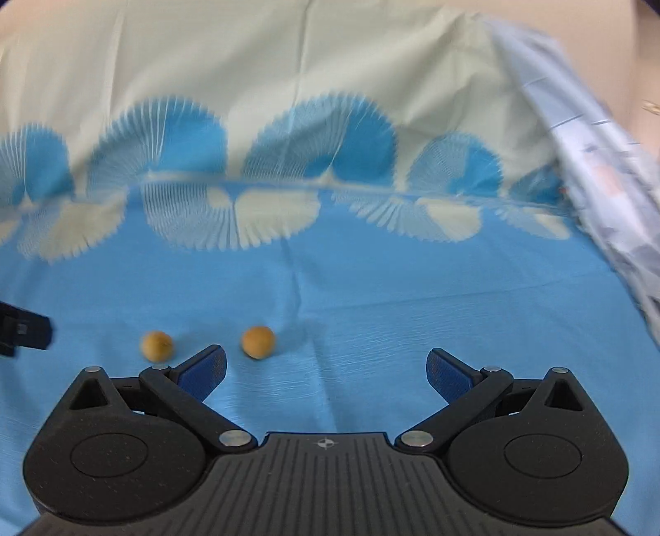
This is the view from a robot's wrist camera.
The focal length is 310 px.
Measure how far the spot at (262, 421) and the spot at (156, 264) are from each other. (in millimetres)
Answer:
Straight line: 225mm.
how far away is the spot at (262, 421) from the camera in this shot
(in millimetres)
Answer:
Approximately 186mm.
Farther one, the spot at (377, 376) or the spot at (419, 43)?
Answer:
My answer is the spot at (419, 43).
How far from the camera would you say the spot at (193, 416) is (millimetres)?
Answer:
The depth is 64mm.
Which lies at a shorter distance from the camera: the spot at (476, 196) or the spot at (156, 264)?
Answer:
the spot at (156, 264)
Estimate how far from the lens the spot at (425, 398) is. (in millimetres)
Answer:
It's 211mm away.
